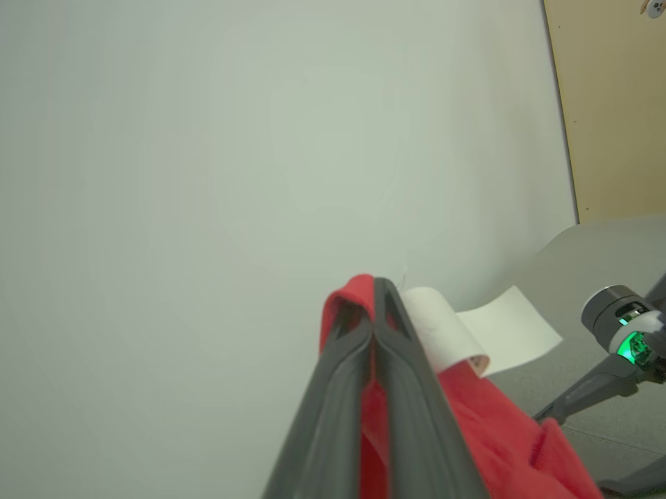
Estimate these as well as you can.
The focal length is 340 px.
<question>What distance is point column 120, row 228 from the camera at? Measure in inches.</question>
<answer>Point column 120, row 228 sits about 16.9 in away.</answer>
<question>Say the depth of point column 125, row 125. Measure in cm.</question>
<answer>43.5 cm.</answer>
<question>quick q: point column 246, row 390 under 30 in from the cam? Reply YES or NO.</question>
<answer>YES</answer>
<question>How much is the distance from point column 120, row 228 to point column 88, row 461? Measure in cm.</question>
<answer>Straight line: 27.2 cm.</answer>
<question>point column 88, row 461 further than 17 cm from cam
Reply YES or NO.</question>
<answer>YES</answer>
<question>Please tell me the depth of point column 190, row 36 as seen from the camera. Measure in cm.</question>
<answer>Looks like 47.6 cm.</answer>
